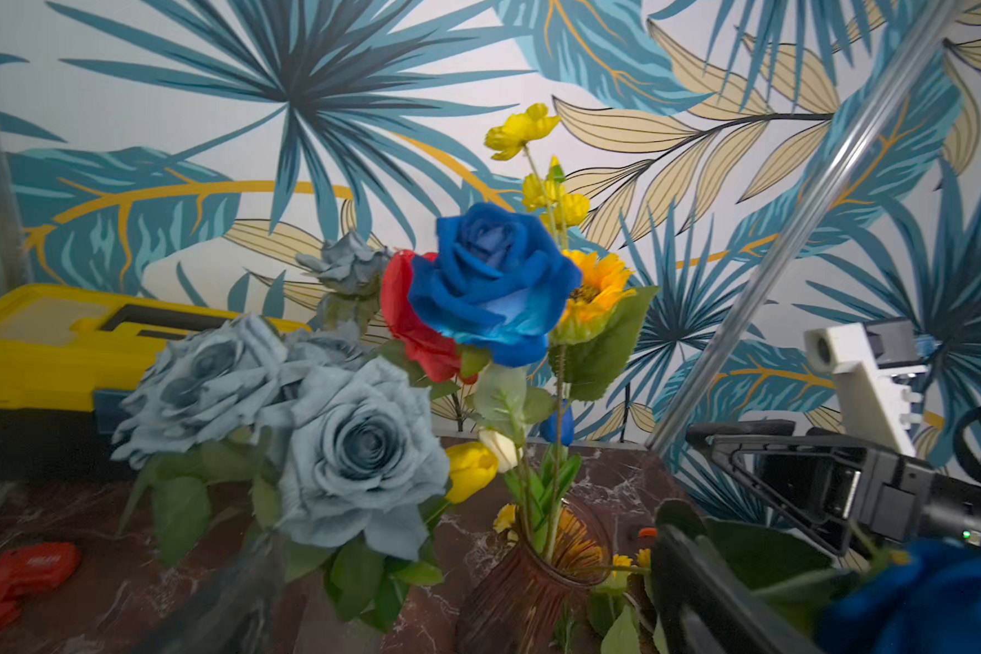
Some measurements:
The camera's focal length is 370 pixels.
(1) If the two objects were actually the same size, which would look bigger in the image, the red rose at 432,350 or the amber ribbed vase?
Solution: the red rose
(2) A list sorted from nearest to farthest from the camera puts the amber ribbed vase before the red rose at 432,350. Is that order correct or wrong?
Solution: wrong
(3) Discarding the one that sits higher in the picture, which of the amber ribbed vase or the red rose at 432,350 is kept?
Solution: the amber ribbed vase
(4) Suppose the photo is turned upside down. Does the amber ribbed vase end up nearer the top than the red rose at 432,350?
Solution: yes
